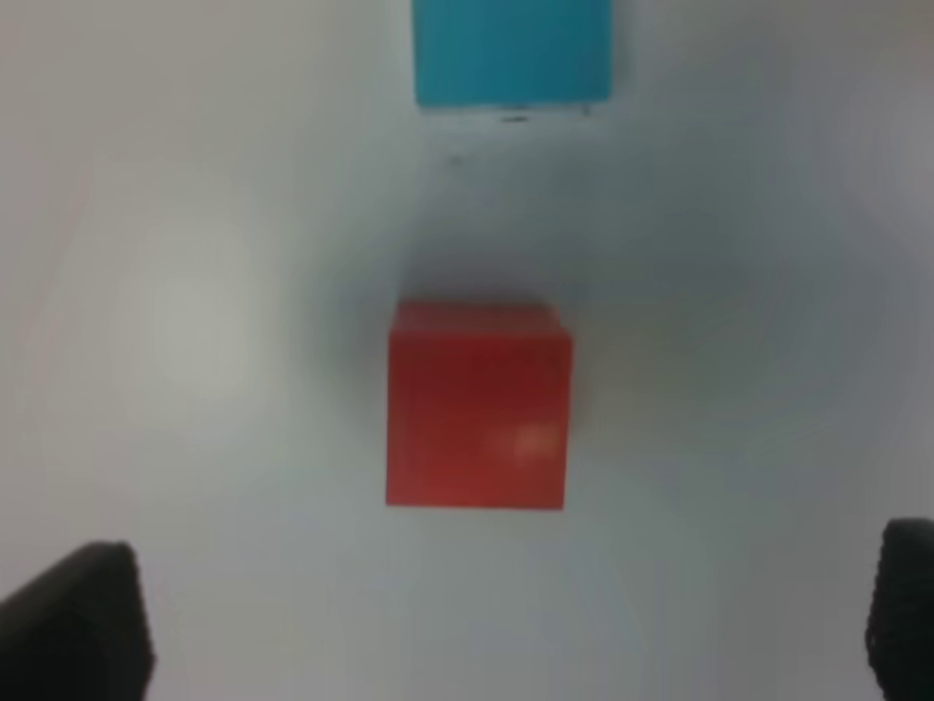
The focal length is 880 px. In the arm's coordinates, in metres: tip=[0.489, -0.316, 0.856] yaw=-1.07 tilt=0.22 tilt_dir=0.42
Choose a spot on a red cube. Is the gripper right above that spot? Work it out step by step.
Red cube: pixel (479, 403)
Going straight down, the gripper lands at: (477, 431)
Error right in the picture ≈ 0.000 m
Error up in the picture ≈ 0.007 m
Picture right, in the arm's axes = (cos(yaw), sin(yaw)) = (cos(-1.07), sin(-1.07)) = (0.480, -0.877)
Picture up, in the arm's axes = (-sin(yaw), cos(yaw)) = (0.877, 0.480)
Move = error right × picture right + error up × picture up = 0.000 × (0.480, -0.877) + 0.007 × (0.877, 0.480) = (0.006, 0.003) m
New position = tip + move = (0.489, -0.316) + (0.006, 0.003) = (0.495, -0.313) m
Length of the move = √(0.006² + 0.003²) = 0.007 m
Lined up (within 0.02 m)? 0.007 < 0.02, so yes
